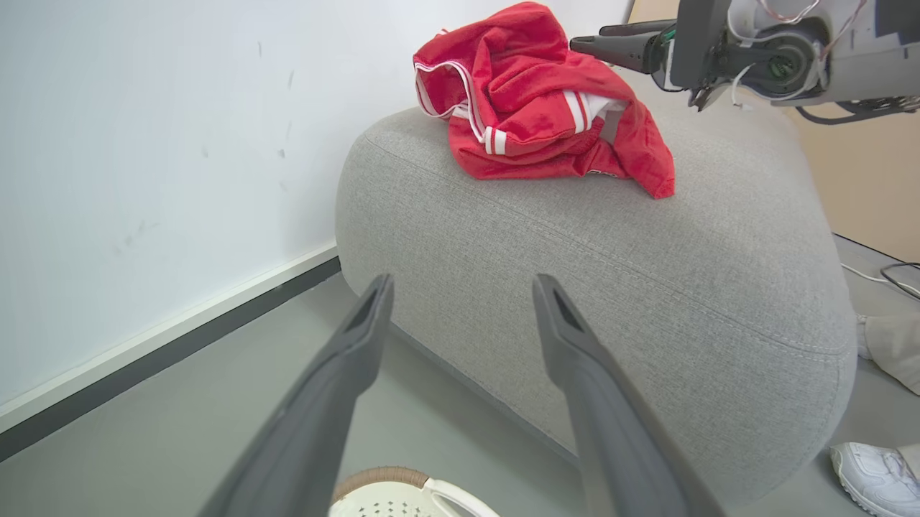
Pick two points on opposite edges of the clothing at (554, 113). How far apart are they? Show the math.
Physical size ≈ 13.8 cm
Edge pixels: (489, 179), (604, 64)
Size in the image = sqrt((604 - 489)^2 + (179 - 64)^2) = 163 px
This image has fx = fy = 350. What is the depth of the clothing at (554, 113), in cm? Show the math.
Distance = focal length * physical size / size in the image = 350 * 13.8 / 163 = 29.6 cm
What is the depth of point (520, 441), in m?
0.468
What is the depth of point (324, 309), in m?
0.588
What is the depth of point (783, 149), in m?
0.477
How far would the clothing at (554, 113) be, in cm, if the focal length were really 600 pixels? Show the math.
Distance = focal length * physical size / size in the image = 600 * 13.8 / 163 = 50.8 cm
